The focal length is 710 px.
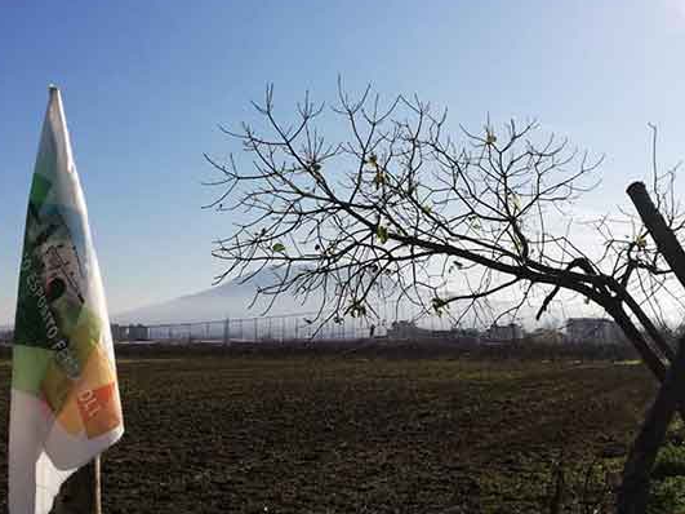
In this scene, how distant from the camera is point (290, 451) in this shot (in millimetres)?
10136

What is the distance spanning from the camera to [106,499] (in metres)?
7.41

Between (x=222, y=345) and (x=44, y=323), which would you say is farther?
(x=222, y=345)

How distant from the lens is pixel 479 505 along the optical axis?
6.50 meters

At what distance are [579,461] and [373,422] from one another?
5100mm

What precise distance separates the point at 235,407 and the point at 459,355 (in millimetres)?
30892

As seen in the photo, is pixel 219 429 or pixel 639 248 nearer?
pixel 639 248

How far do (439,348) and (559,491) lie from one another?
1801 inches

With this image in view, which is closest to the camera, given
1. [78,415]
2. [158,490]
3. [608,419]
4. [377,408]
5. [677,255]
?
[78,415]

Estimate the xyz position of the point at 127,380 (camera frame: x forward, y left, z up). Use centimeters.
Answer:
(2630, 805, -461)

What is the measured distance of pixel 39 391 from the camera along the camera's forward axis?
2.43 metres

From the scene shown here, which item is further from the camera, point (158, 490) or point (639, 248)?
point (158, 490)

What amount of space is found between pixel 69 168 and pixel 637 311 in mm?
3916

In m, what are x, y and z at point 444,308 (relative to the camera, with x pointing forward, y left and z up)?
(4.95, -0.70, -0.35)

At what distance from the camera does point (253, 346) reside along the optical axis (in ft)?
189

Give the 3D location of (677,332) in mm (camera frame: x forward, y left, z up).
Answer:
(6550, -3049, -690)

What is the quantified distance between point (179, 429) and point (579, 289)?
30.3 feet

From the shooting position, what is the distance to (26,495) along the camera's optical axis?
2.41 m

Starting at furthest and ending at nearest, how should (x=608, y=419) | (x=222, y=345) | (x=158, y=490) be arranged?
(x=222, y=345), (x=608, y=419), (x=158, y=490)

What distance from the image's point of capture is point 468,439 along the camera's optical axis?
35.3 feet

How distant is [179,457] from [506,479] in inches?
179

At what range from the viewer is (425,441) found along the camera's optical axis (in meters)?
10.8

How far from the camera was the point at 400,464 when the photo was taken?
353 inches
